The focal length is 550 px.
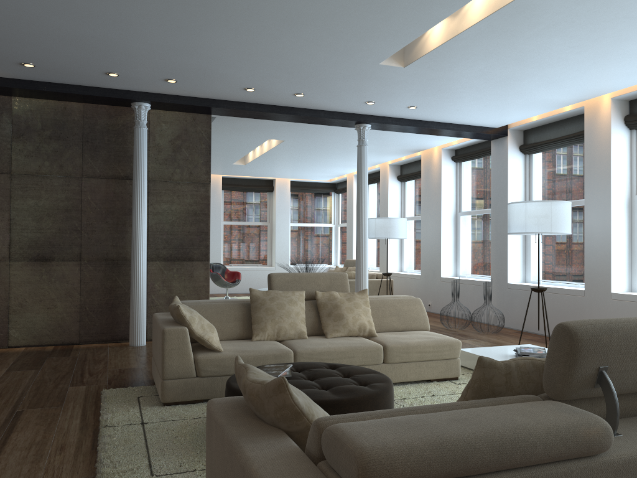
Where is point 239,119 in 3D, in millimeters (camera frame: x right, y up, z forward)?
(-1130, 1697, 7857)

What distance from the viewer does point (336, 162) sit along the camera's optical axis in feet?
38.4

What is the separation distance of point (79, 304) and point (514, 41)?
551 centimetres

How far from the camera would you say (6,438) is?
3364mm

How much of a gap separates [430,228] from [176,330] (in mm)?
7085

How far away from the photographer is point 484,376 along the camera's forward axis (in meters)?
1.84

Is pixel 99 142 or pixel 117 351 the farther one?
pixel 99 142

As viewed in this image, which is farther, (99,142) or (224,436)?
(99,142)

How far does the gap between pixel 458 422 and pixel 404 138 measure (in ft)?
26.1

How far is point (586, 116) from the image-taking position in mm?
6948

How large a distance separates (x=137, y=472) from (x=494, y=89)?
17.7ft

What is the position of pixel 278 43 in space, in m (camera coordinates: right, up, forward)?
(-0.36, 1.74, 4.93)

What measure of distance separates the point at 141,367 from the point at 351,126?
4.29 m

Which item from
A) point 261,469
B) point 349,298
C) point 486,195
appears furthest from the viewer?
point 486,195

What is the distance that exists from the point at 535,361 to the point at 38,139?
20.6ft

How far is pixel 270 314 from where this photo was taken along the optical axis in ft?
15.4

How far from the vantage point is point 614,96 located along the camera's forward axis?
6565 mm

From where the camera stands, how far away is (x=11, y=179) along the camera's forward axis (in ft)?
20.9

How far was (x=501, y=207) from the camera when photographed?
843 centimetres

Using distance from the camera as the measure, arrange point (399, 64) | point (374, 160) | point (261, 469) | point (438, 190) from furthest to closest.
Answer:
point (374, 160), point (438, 190), point (399, 64), point (261, 469)

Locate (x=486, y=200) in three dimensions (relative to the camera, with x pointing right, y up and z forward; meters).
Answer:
(2.85, 0.65, 9.38)

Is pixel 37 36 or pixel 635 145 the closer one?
pixel 37 36

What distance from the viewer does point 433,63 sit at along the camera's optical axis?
17.7 feet
